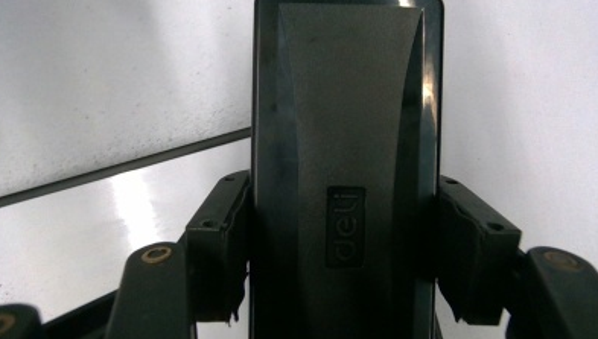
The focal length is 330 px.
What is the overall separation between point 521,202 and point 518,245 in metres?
0.082

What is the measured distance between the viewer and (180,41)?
114 mm

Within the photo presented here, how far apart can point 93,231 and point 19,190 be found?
0.028 m

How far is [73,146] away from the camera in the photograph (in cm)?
11.1

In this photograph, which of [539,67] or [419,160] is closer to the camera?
[419,160]

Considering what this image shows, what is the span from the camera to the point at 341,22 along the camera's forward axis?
7.6 centimetres

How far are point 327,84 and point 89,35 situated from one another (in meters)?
0.088

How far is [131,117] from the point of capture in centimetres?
11.3

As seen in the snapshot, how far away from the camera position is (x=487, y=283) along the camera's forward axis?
0.064 m

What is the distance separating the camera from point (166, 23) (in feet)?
0.371

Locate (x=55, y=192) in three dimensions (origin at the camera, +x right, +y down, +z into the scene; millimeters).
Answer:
(-80, 7, 108)

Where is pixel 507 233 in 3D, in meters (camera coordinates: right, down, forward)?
(0.039, 0.012, 0.061)

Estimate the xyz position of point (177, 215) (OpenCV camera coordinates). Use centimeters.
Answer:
(-4.1, 1.5, 11.2)

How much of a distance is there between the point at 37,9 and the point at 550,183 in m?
0.196

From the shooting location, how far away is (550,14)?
0.419 ft

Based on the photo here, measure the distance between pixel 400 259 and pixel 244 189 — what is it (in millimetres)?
41

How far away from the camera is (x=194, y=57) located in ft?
0.375

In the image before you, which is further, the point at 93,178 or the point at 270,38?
the point at 93,178

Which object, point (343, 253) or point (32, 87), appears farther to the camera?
point (32, 87)

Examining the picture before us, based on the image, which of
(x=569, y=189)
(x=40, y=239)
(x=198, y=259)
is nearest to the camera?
(x=198, y=259)

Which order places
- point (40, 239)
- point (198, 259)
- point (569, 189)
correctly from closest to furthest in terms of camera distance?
point (198, 259) < point (40, 239) < point (569, 189)

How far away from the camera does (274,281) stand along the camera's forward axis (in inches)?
3.05

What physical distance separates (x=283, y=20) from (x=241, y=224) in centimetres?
4.7
